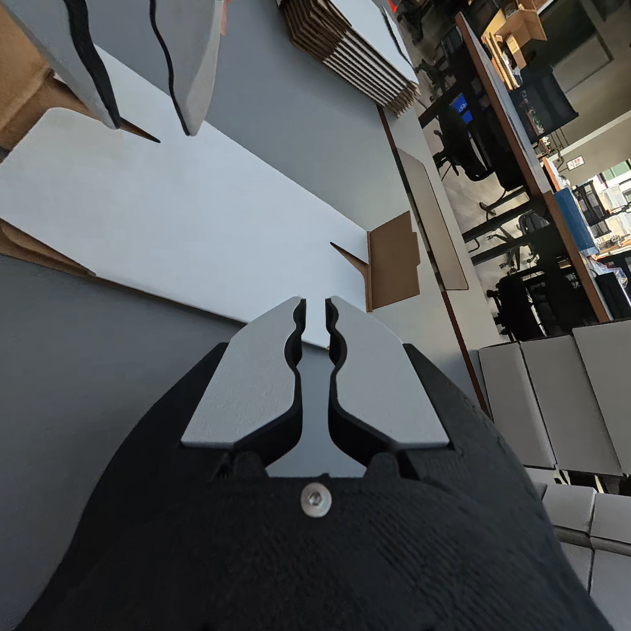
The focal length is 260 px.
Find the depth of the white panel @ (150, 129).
About 6.9 inches

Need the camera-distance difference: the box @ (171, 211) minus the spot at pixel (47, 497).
About 2.6 inches

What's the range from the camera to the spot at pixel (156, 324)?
About 5.7 inches

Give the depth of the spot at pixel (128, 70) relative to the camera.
About 6.9 inches

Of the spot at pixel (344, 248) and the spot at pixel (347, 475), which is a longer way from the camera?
The spot at pixel (344, 248)

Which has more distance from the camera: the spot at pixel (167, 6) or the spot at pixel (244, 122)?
The spot at pixel (244, 122)

